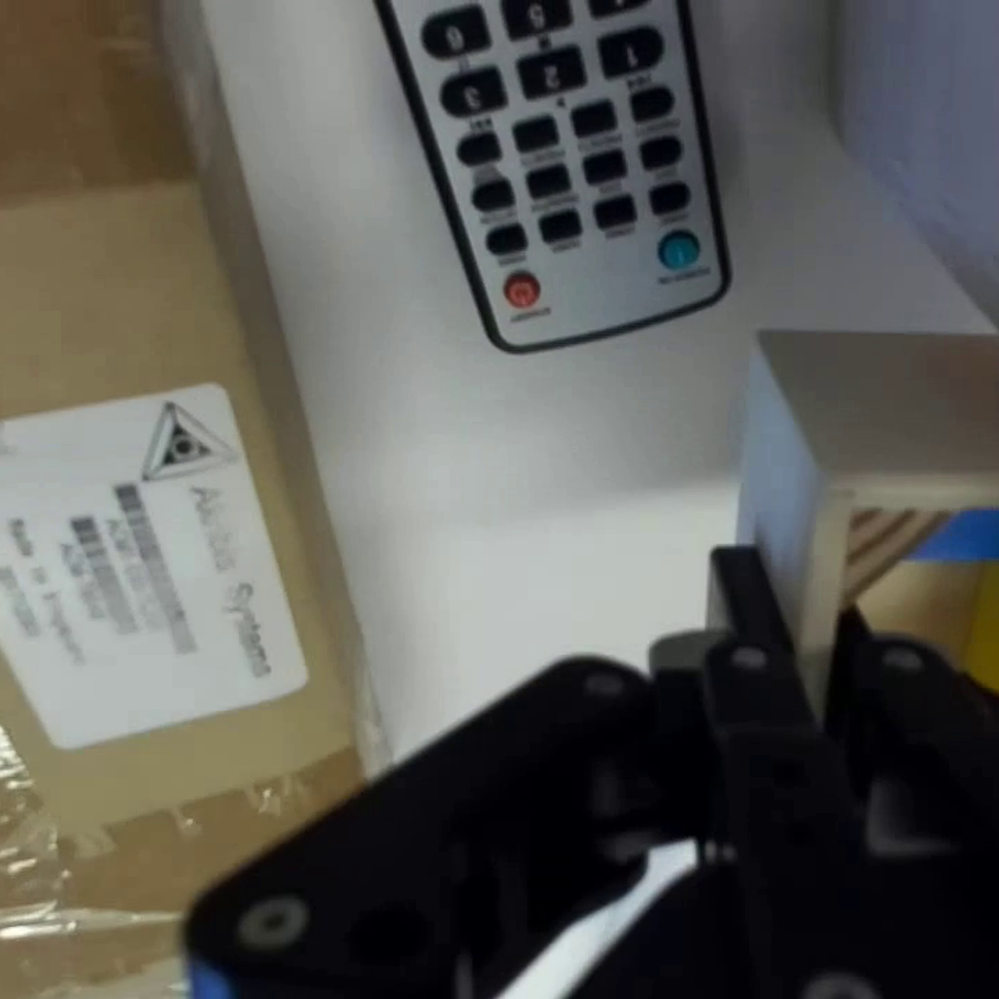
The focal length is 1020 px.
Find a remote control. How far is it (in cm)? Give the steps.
Location: (550, 81)
Edge pixels: (434, 179), (708, 132)
Apparent span = √((708 − 434)² + (179 − 132)²) = 278 px
True span ≈ 5.3 cm
Distance = focal length × true span ÷ apparent span = 1020 × 5.3 ÷ 278 = 19.4 cm
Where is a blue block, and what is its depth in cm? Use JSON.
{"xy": [988, 536], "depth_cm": 16.0}
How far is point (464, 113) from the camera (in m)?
0.189
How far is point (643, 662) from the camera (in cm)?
30.1
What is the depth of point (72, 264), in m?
0.156
